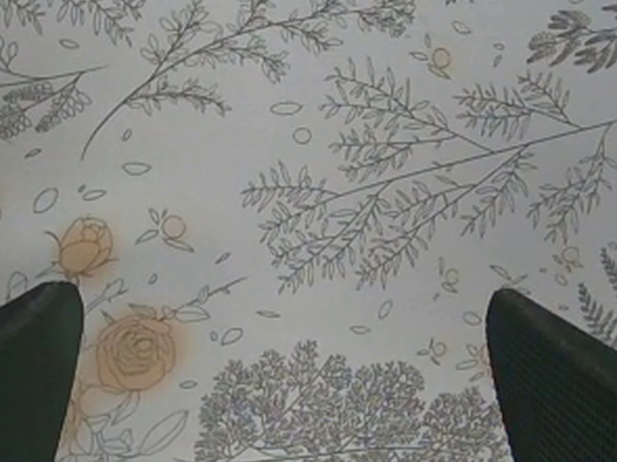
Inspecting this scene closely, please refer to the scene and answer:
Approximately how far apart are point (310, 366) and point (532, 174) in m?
0.12

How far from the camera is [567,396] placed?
0.350ft

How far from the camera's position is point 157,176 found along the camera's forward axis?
0.27 meters

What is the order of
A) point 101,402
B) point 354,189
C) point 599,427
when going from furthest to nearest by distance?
1. point 354,189
2. point 101,402
3. point 599,427

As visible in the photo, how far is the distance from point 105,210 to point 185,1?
0.240 feet

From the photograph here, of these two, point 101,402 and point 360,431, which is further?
point 360,431

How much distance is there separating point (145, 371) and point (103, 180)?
0.07 meters

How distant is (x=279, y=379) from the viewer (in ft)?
0.97

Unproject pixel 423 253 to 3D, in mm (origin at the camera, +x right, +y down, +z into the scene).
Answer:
(43, 8, 311)

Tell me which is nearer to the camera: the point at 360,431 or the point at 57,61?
the point at 57,61

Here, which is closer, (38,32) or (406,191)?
(38,32)

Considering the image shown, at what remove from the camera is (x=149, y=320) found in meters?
0.28

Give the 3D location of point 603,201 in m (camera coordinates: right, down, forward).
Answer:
(0.121, -0.012, 0.340)

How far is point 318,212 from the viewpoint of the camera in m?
0.29

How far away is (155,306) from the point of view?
10.85 inches

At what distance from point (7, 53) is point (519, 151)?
7.54 inches

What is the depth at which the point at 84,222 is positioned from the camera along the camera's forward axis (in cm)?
26.3

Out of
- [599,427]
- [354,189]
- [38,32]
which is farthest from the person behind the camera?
[354,189]

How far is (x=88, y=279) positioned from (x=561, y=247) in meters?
0.19

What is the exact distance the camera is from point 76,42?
25.5 cm

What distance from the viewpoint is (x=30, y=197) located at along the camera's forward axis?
256 millimetres

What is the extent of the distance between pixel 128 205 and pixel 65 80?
0.147 feet

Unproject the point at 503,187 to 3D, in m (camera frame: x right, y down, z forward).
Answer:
(0.075, -0.017, 0.321)
